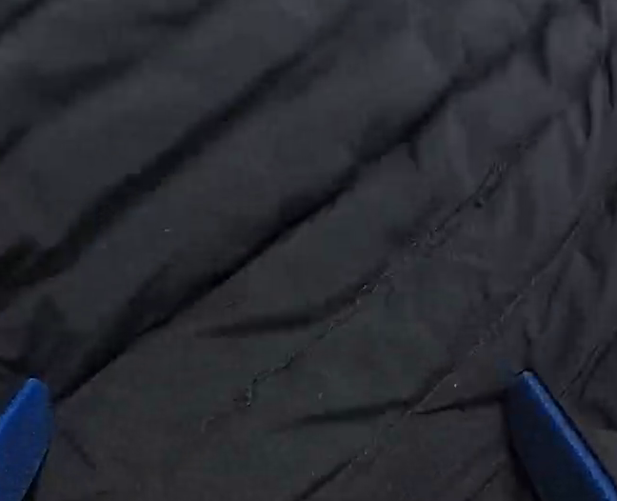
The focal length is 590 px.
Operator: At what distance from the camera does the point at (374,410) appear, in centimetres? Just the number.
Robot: 10.6
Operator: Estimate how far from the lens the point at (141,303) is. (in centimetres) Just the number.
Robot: 10.8
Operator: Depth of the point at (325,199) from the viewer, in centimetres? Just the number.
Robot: 12.1
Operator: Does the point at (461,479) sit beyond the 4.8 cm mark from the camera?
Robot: Yes
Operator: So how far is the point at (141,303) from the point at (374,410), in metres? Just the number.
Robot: 0.048
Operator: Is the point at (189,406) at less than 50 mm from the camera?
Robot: No
